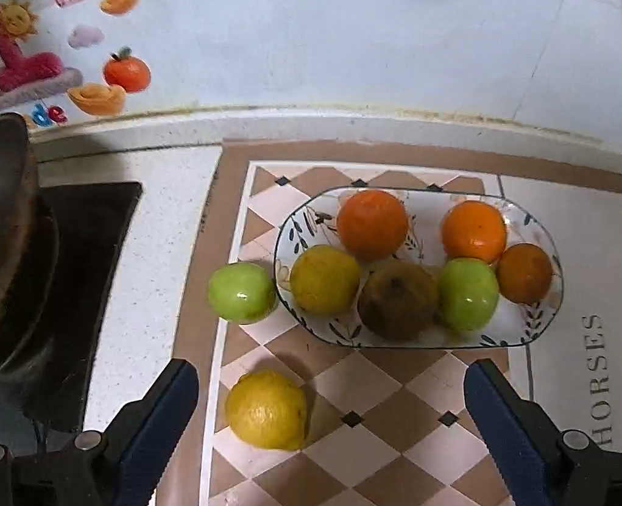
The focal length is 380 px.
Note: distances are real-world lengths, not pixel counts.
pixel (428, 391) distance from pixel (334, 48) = 329 mm.
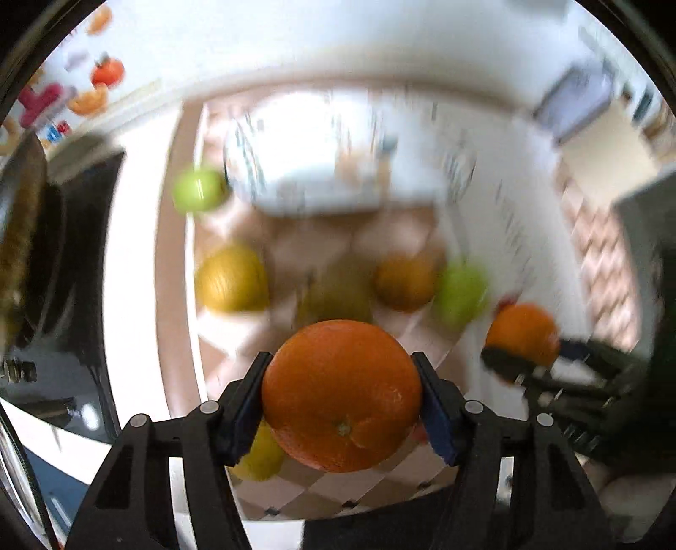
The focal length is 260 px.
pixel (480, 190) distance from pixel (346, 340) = 281 mm.
